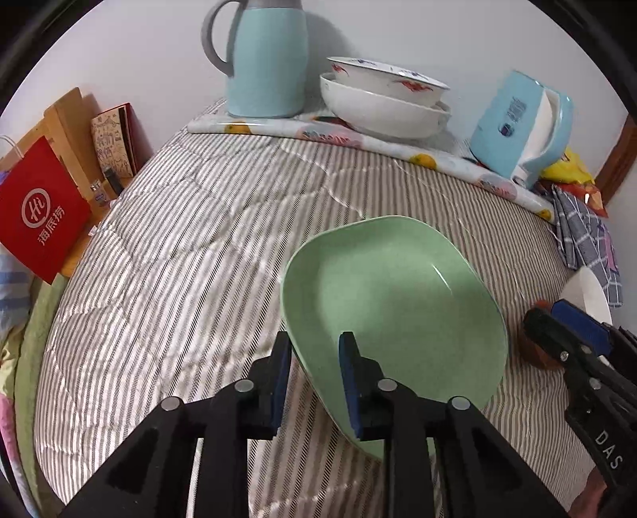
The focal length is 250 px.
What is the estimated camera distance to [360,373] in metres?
0.084

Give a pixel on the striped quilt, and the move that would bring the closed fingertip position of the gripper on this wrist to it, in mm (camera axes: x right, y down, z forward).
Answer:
(207, 255), offset (-88, -52, 57)

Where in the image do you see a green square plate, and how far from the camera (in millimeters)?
(394,303), 159 millimeters

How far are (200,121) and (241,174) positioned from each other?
0.148m

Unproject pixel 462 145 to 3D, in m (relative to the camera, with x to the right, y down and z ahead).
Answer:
(0.276, -0.246, 0.346)

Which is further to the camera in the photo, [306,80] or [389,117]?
[306,80]

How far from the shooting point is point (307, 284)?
0.145 m

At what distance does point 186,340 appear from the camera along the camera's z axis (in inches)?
6.00

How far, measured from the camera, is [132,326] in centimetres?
15.1

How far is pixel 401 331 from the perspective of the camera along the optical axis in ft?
0.499

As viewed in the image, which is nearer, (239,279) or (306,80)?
(239,279)

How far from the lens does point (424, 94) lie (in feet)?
0.695

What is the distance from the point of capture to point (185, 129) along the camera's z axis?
28.9 cm

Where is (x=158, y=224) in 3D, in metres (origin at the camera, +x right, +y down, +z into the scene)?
(-0.153, -0.051, 0.200)

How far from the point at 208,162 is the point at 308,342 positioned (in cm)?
24.4

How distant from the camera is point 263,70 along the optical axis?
0.237 meters

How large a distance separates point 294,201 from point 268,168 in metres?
0.061

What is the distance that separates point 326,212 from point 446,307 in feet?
0.437

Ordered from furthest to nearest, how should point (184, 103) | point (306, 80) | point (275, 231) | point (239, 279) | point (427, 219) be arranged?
point (184, 103) → point (306, 80) → point (427, 219) → point (275, 231) → point (239, 279)
